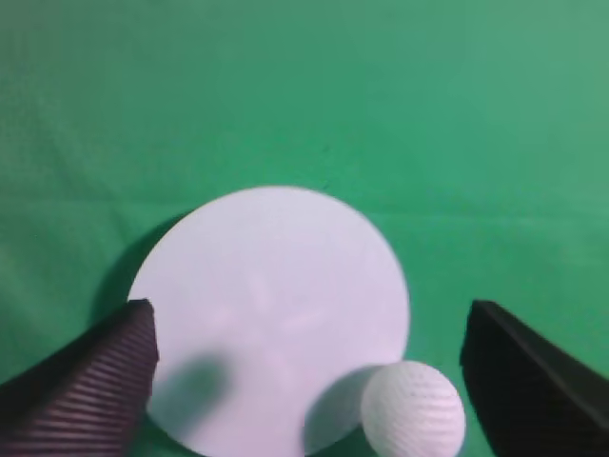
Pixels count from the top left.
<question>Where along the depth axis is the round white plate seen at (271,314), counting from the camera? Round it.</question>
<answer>About 0.20 m from the camera.</answer>
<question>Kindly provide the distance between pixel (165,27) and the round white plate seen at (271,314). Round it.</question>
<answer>0.13 m or so.</answer>
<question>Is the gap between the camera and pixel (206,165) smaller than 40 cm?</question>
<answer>yes</answer>
